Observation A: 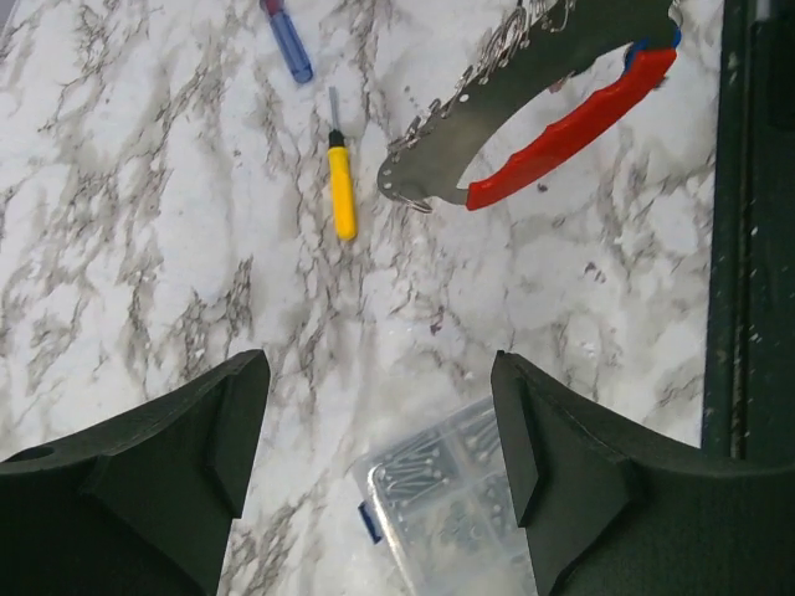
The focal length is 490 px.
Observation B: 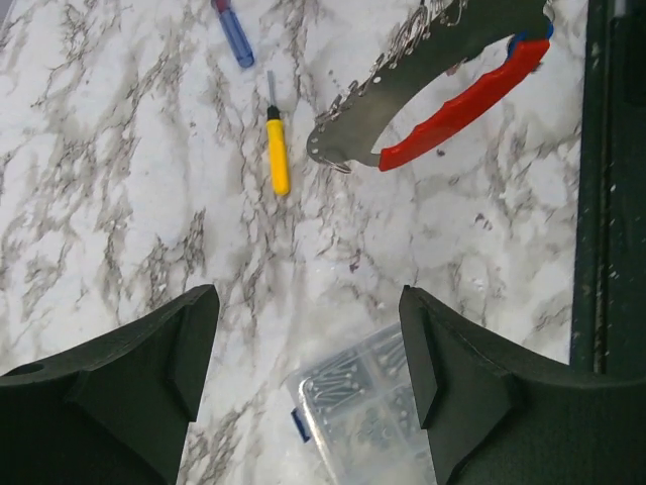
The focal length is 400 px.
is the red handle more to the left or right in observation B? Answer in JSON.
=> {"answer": "right"}
